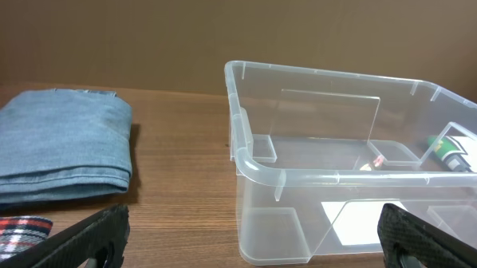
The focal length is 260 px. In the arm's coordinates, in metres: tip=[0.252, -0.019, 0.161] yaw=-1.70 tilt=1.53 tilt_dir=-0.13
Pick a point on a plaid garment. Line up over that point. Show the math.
Plaid garment: pixel (24, 229)
Spot straight below the gripper: below the picture
Error right in the picture ≈ -0.174 m
Error up in the picture ≈ 0.077 m
Picture right, in the arm's axes = (cos(yaw), sin(yaw)) = (cos(-1.70), sin(-1.70)) = (-0.129, -0.992)
Picture up, in the arm's axes = (-sin(yaw), cos(yaw)) = (0.992, -0.129)
Move = error right · picture right + error up · picture up = -0.174 · (-0.129, -0.992) + 0.077 · (0.992, -0.129) = (0.099, 0.163) m
Target = tip + move = (0.252, -0.019) + (0.099, 0.163) = (0.351, 0.144) m
Length of the move = √(0.099² + 0.163²) = 0.191 m
Lined up to begin with (within 0.02 m)? 0.191 ≥ 0.02, so no
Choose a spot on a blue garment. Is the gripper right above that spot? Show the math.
Blue garment: pixel (66, 125)
Spot straight below the gripper: below the picture
Error right in the picture ≈ -0.236 m
Error up in the picture ≈ 0.228 m
Picture right, in the arm's axes = (cos(yaw), sin(yaw)) = (cos(-1.70), sin(-1.70)) = (-0.129, -0.992)
Picture up, in the arm's axes = (-sin(yaw), cos(yaw)) = (0.992, -0.129)
Move = error right · picture right + error up · picture up = -0.236 · (-0.129, -0.992) + 0.228 · (0.992, -0.129) = (0.257, 0.205) m
Target = tip + move = (0.252, -0.019) + (0.257, 0.205) = (0.509, 0.186) m
Length of the move = √(0.257² + 0.205²) = 0.329 m
Lined up (within 0.02 m)? 0.329 ≥ 0.02, so no
